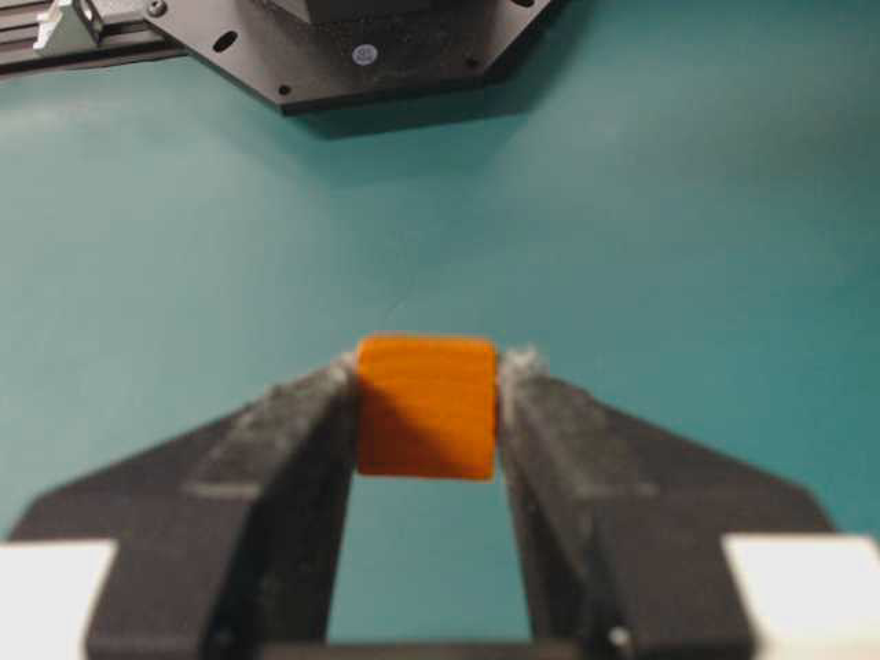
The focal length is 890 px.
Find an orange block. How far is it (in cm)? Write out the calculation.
Position in the image: (426, 385)
Edges: (426, 337), (426, 476)
Span in the image = 476 - 337 = 139 px
Physical span: about 2.3 cm
Depth = focal length * physical span / span in the image = 890 * 2.3 / 139 = 14.7 cm
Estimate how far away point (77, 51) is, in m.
0.366
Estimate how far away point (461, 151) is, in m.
0.339
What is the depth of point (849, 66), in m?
0.340
